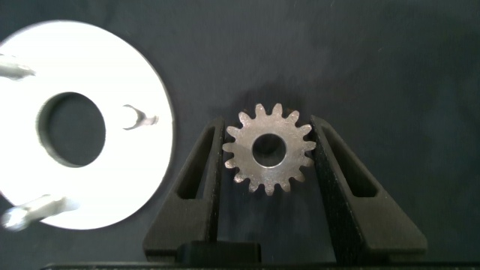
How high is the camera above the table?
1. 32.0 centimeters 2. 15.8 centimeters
2
